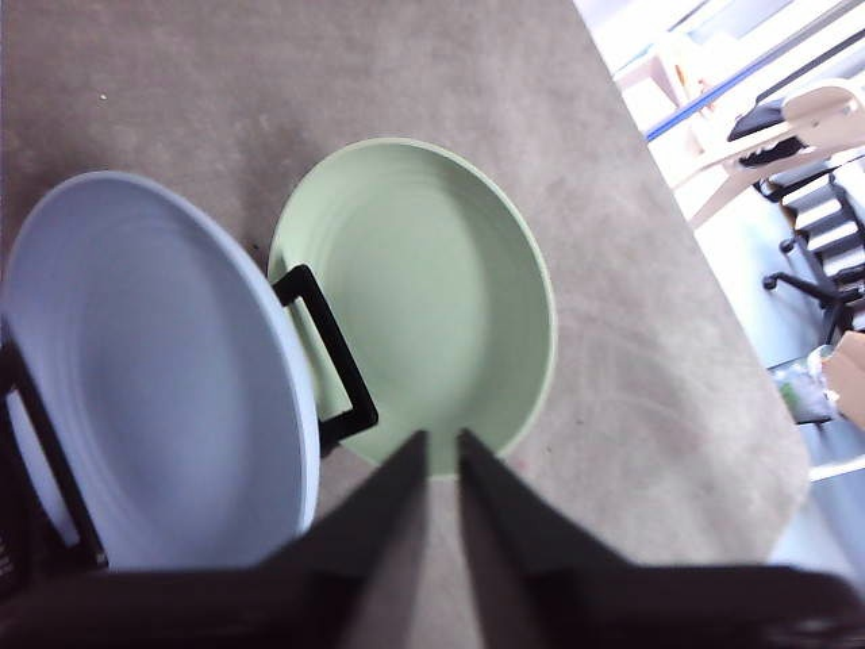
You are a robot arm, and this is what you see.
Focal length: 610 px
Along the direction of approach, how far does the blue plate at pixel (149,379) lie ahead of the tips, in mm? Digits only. 154
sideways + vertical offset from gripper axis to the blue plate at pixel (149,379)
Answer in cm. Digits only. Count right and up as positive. (-14.1, -5.7)
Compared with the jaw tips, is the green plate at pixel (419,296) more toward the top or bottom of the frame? top
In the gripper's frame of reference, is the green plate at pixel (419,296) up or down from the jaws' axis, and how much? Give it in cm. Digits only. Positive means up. -4.1
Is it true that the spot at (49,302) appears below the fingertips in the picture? no
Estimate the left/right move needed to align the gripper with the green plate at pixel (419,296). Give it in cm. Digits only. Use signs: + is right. -1.4
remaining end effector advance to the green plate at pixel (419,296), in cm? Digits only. 23.6
